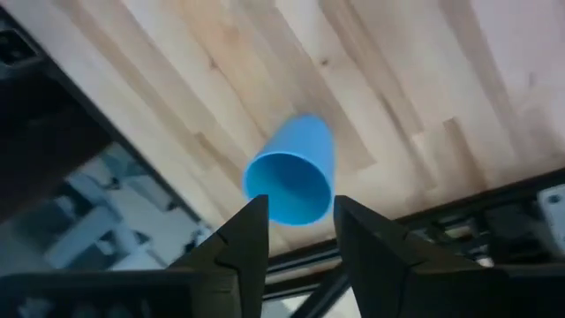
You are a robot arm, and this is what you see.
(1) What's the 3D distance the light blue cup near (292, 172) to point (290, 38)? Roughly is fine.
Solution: about 13 centimetres
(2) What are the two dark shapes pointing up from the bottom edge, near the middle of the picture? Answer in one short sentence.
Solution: They are the fingers of a gripper.
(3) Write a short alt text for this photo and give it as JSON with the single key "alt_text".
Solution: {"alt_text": "A blue cup on a wooden surface, seen from above near two dark gripper fingers."}
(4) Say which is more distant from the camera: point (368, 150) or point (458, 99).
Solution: point (368, 150)
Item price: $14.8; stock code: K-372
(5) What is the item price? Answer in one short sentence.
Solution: The item price is $14.8.
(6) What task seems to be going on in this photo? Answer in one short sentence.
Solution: The gripper seems to be reaching for a blue cup on a wooden surface.
